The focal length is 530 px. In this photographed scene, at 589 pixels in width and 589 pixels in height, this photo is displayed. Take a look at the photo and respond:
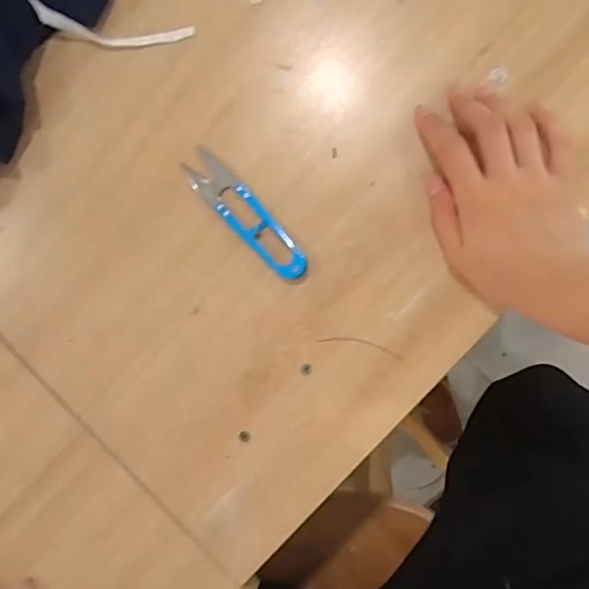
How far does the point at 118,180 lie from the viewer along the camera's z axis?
399 millimetres

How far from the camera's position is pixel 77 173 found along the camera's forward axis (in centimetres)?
40.3

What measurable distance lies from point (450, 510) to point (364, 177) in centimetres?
43.2

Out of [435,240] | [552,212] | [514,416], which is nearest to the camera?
[552,212]

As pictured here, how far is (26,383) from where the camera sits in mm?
405

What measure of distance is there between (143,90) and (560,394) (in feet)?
1.843

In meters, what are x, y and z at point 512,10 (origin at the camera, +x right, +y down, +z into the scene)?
(0.150, -0.195, 0.366)

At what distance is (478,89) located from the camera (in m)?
0.365

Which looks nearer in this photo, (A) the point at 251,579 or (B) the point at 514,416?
(A) the point at 251,579

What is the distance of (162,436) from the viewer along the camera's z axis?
391mm

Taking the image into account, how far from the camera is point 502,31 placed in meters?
0.367

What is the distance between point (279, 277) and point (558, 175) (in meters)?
0.192

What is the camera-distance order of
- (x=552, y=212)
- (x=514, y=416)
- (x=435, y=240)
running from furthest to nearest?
(x=514, y=416) → (x=435, y=240) → (x=552, y=212)

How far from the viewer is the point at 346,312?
1.229 ft

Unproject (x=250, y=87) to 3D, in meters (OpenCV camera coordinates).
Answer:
(-0.032, -0.151, 0.388)

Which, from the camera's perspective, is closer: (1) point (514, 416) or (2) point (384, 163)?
(2) point (384, 163)

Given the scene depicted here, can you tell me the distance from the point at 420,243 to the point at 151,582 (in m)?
0.317

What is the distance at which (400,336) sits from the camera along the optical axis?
14.54 inches

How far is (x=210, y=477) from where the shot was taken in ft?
1.262

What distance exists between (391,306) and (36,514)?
0.308 metres

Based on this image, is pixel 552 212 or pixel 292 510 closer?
pixel 552 212

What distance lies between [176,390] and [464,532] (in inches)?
15.82

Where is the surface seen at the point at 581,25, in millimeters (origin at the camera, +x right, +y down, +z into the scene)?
(194, -181, 359)
